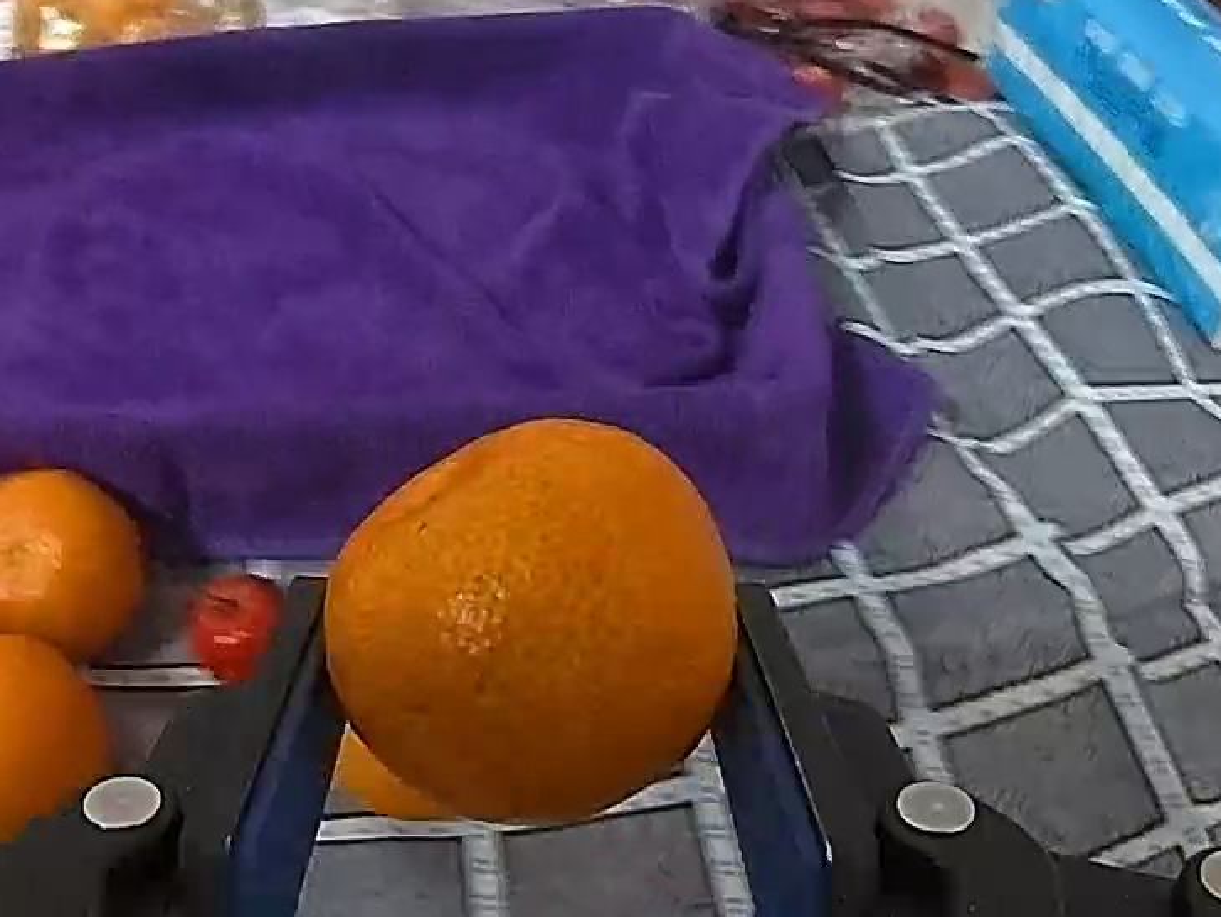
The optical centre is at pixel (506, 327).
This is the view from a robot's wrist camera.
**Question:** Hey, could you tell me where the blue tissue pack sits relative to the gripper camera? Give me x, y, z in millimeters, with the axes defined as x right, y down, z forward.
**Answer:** (193, -59, 253)

